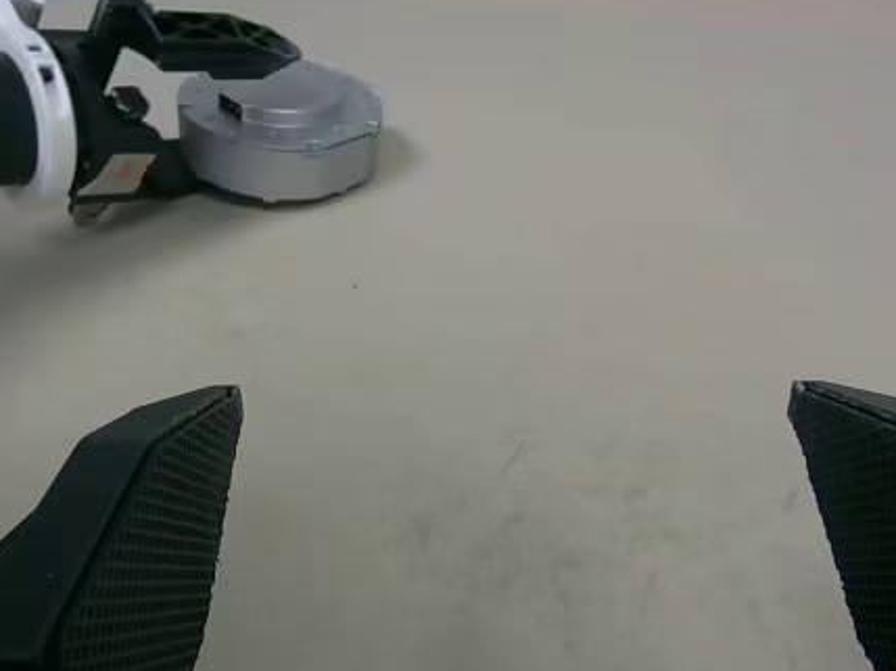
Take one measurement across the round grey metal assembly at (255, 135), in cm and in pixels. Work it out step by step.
Actual span: about 8.4 cm
Edges: (183, 142), (380, 124)
Span in pixels = sqrt((380 - 183)^2 + (142 - 124)^2) = 198 px
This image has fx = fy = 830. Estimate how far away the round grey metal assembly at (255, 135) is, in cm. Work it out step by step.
Depth = focal length * actual span / span in pixels = 830 * 8.4 / 198 = 35.2 cm
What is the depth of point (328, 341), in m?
0.277
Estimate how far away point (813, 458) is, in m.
0.098
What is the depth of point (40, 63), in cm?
27.5
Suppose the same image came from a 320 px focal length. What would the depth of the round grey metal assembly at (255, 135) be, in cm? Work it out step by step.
Depth = focal length * actual span / span in pixels = 320 * 8.4 / 198 = 13.6 cm
